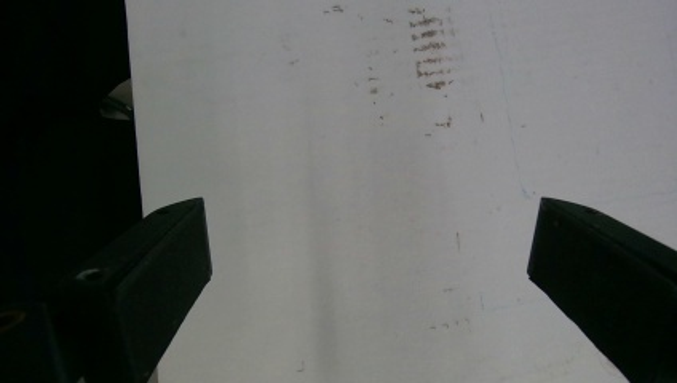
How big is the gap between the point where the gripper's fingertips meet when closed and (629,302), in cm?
6.8

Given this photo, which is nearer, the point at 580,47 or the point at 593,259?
the point at 593,259

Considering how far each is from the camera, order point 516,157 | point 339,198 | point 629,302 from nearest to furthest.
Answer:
1. point 629,302
2. point 339,198
3. point 516,157

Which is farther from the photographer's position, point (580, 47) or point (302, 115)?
point (580, 47)

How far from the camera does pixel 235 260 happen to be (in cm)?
26.0

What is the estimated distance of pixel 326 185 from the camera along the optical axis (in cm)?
27.3

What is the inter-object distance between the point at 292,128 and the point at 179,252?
20.3 centimetres

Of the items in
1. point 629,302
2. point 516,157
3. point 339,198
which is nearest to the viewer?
point 629,302

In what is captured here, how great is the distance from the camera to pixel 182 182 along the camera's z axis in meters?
0.259

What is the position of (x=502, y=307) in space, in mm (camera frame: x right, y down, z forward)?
(135, 96, 284)

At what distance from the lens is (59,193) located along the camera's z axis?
35.9 centimetres

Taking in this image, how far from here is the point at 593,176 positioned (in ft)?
1.002

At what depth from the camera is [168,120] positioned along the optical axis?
0.261m

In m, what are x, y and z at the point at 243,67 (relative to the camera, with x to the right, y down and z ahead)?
(-0.074, -0.096, 0.271)

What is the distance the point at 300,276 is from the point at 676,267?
0.228 m

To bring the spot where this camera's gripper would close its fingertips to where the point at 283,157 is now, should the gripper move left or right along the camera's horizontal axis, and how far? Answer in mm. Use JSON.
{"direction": "left", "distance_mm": 51}

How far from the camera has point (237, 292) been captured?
0.258 metres

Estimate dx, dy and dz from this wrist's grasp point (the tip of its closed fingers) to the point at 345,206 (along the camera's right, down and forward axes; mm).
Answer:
(-3, 6, 161)

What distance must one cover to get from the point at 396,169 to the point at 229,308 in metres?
0.167

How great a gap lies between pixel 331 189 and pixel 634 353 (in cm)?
21.9

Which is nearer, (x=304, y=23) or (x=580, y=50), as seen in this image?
(x=304, y=23)

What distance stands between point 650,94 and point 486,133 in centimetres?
17.0

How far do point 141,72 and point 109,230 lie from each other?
8.28 inches

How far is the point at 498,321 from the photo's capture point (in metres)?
0.283

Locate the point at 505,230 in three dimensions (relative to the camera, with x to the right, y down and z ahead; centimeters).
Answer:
(14.0, 3.3, 29.0)

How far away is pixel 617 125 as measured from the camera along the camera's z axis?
31.2cm

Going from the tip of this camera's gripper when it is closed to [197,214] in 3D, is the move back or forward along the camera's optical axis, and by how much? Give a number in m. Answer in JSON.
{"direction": "back", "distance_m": 0.023}
